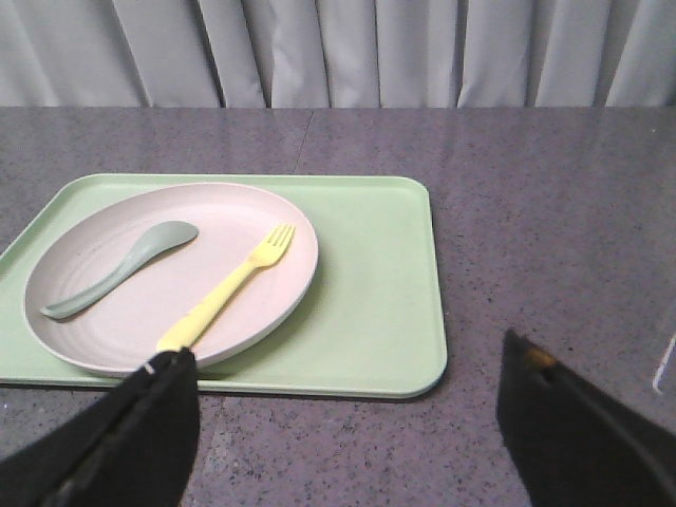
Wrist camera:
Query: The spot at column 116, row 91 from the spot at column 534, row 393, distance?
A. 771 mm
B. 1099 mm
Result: A
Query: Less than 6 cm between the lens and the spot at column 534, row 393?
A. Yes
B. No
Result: B
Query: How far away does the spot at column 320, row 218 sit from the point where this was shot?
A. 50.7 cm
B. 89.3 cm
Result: A
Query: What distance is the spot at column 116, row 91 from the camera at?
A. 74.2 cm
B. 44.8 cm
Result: A
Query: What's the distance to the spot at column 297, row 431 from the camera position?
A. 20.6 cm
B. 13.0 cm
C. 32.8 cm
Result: C
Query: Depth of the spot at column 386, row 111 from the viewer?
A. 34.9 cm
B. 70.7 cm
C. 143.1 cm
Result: B
